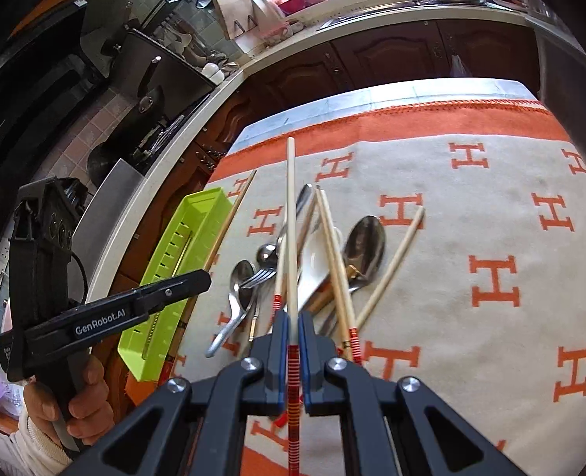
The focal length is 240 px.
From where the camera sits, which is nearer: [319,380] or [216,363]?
[319,380]

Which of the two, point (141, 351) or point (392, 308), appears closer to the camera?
point (392, 308)

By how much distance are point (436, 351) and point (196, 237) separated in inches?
11.67

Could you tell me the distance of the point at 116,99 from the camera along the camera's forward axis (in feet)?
2.531

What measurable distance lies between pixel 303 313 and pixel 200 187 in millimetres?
613

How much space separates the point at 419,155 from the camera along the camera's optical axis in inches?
9.52

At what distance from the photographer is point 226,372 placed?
0.070 meters

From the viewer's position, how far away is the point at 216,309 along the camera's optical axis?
10.80 inches

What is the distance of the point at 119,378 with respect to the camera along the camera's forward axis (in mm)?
365

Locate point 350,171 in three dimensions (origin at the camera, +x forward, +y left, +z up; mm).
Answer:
(282, -71, 83)

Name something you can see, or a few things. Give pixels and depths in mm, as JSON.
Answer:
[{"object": "tray", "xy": [197, 205], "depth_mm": 404}, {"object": "pale chopstick", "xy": [291, 220], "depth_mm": 154}]

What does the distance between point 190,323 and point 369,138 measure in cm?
35.0

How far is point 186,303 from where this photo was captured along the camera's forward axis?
0.304 m

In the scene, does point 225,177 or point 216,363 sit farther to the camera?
point 225,177

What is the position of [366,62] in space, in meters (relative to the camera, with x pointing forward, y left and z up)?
(0.611, -0.243, 0.591)

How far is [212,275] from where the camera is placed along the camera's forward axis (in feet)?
1.028

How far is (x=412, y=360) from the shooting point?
0.145 metres

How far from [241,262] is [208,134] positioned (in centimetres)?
53.7
